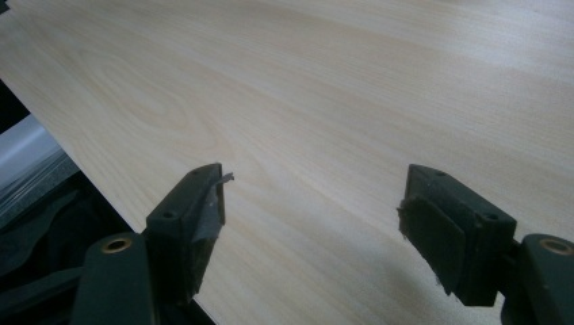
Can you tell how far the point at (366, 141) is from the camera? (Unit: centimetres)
Roughly 15.3 cm.
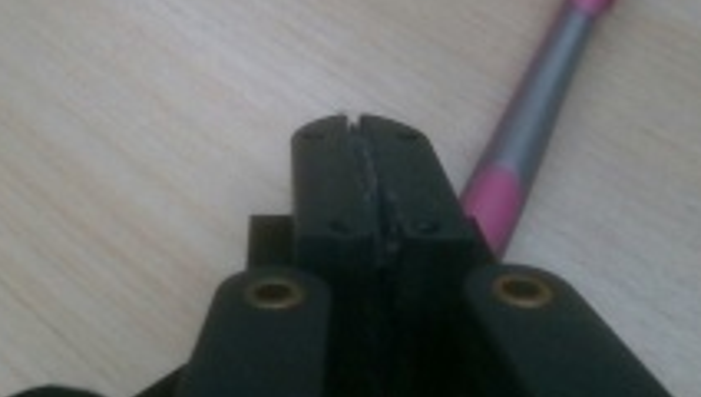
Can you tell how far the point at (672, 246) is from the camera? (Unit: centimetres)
Roughly 11.7 cm.
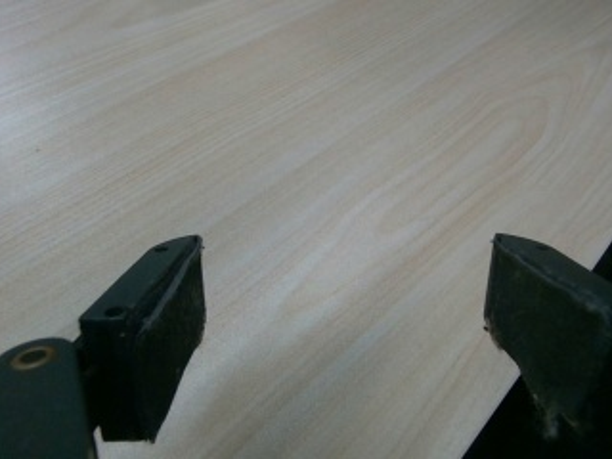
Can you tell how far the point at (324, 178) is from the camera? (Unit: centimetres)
Roughly 17.1 cm.
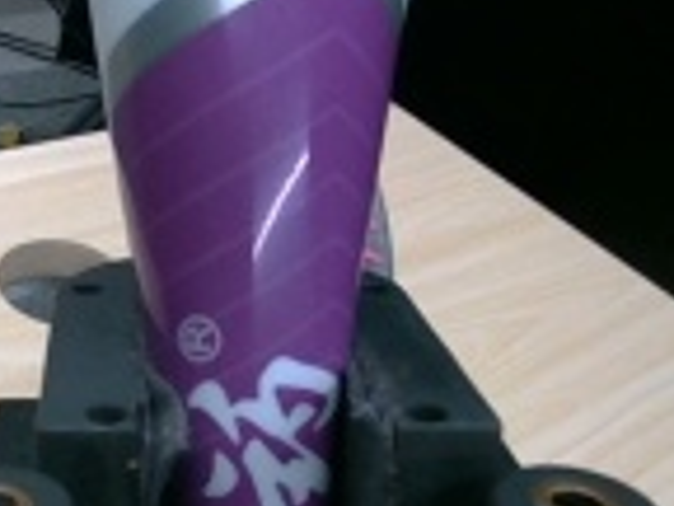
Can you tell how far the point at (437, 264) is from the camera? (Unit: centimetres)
Roughly 45.3 cm.
